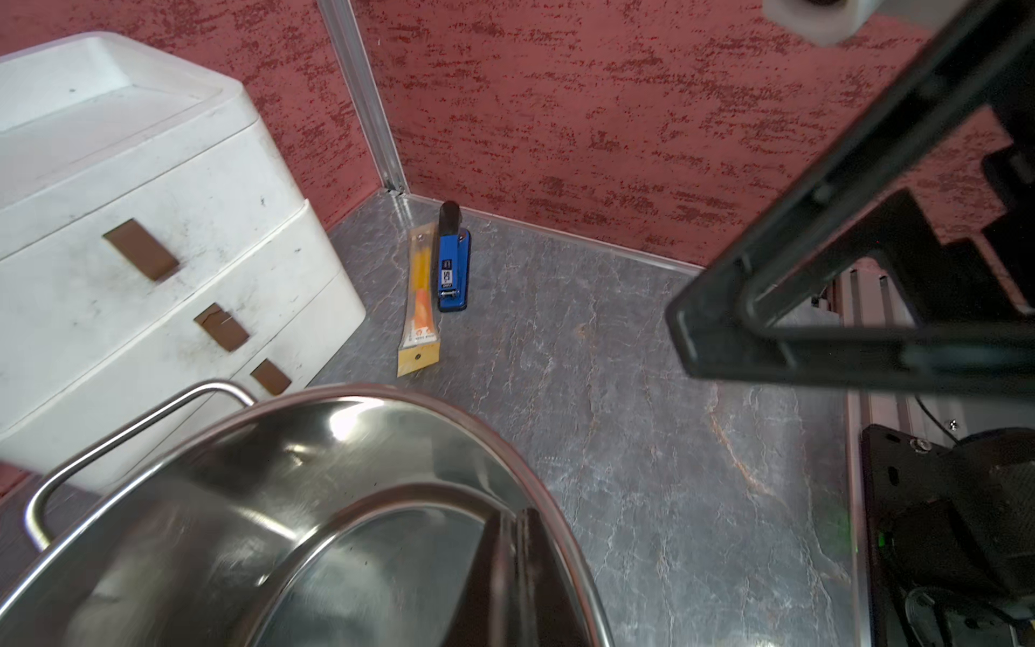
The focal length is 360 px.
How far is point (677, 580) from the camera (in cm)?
27.9
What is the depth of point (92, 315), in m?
0.243
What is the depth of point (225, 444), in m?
0.201
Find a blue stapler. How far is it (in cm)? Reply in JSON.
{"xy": [454, 239], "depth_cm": 48.0}
